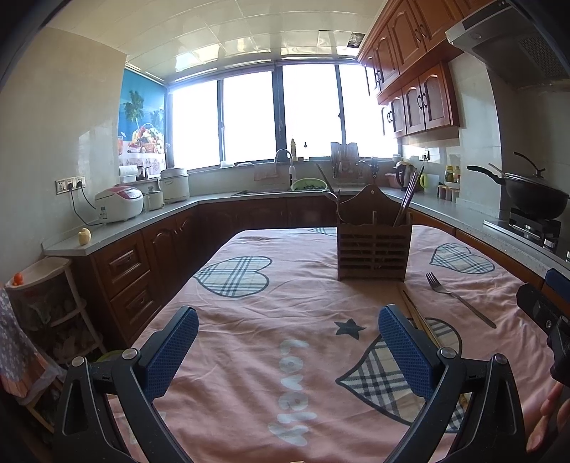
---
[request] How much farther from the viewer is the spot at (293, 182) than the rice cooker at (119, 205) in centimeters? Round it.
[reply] 100 centimetres.
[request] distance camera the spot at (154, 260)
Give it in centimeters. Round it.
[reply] 112 centimetres.
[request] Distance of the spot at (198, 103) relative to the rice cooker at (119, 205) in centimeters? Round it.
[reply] 177 centimetres.
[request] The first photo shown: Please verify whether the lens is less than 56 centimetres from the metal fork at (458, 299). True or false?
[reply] True.
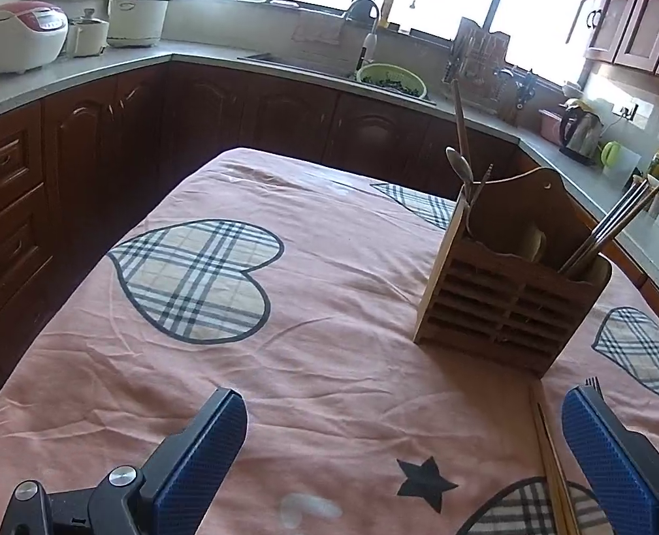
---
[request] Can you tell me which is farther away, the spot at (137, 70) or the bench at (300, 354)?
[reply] The spot at (137, 70).
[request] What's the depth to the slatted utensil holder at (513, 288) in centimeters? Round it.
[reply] 33 centimetres.
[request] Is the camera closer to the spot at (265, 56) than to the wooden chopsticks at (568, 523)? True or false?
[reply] False.
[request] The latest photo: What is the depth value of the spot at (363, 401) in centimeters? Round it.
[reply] 31 centimetres.
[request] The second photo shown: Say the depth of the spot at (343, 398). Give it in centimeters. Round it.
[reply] 31 centimetres.
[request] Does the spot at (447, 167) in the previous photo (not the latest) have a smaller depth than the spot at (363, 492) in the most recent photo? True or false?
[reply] False.
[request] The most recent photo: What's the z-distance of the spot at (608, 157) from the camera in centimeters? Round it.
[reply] 125 centimetres.
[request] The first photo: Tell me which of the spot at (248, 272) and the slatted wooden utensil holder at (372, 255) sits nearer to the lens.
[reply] The slatted wooden utensil holder at (372, 255).
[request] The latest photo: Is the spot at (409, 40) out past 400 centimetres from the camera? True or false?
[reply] False.
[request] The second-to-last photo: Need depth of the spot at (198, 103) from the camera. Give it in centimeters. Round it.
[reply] 207 centimetres.
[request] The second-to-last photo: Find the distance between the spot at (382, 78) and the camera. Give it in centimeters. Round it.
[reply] 138 centimetres.
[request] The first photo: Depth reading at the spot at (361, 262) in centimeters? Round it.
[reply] 42 centimetres.
